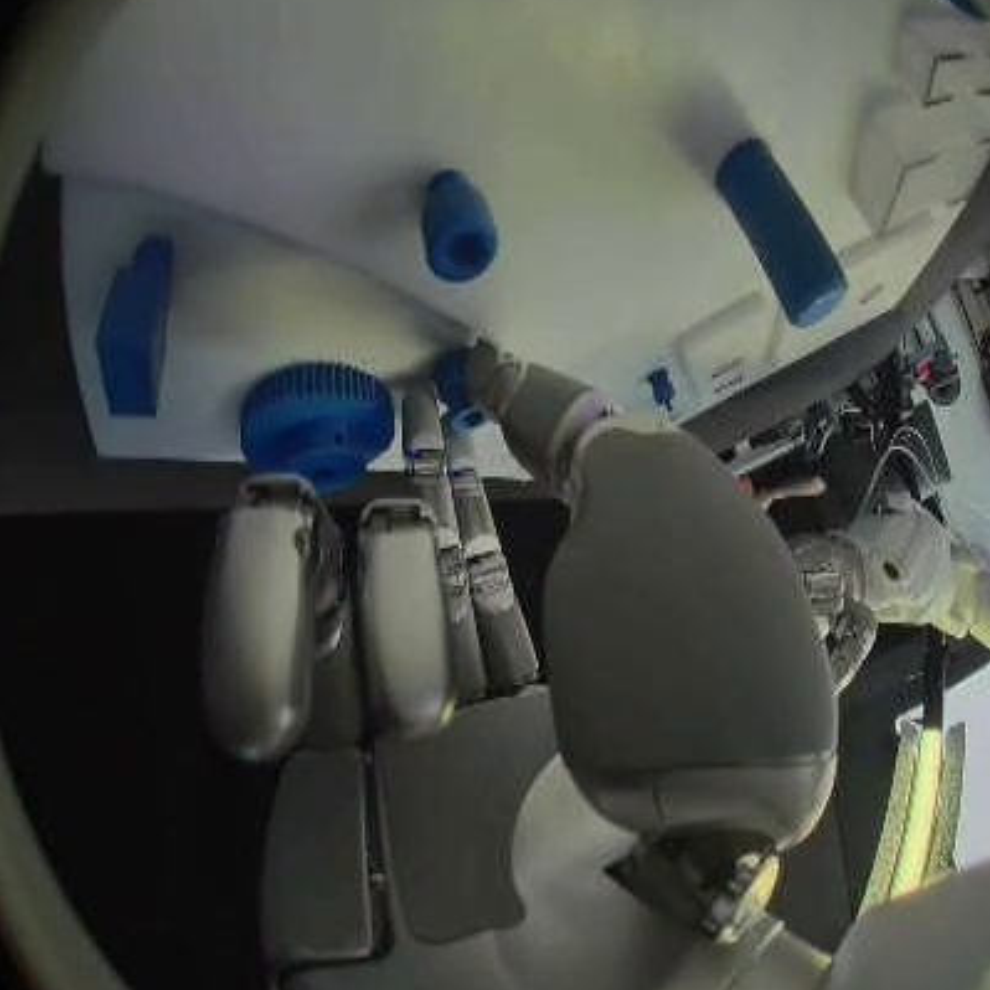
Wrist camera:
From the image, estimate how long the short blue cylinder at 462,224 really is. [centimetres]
1.9 centimetres.
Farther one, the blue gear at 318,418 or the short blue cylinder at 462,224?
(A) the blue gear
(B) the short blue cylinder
(A) the blue gear
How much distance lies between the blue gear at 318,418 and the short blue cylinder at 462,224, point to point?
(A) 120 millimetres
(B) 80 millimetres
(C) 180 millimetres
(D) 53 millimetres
(B) 80 millimetres
